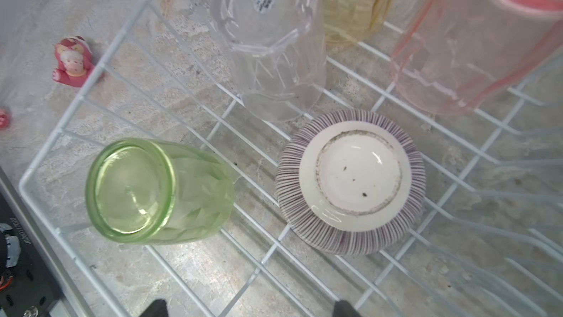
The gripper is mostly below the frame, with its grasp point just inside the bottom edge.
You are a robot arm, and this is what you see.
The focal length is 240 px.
Prompt: The gripper needs to line up with the green tumbler @ x=156, y=191; what side-to-side move does that take?
a) right: 54 mm
b) left: 54 mm
Response: b) left: 54 mm

Prompt: Lateral shift needed to align the end effector with the striped bowl @ x=351, y=185?
a) right: 67 mm
b) left: 67 mm
Response: a) right: 67 mm

Prompt: Tool tip moves 50 mm along its heading. Still short of the striped bowl @ x=351, y=185 afterwards?
a) No
b) Yes
Response: b) Yes

Prompt: quick one: wrist camera frame, up or down for the fingers to point at the green tumbler @ x=156, y=191
a) up
b) down
Response: a) up

Prompt: Along the approach direction, how far must the gripper still advance to reach the green tumbler @ x=156, y=191?
a) 27 mm
b) 42 mm
c) 98 mm
d) 64 mm
Response: d) 64 mm

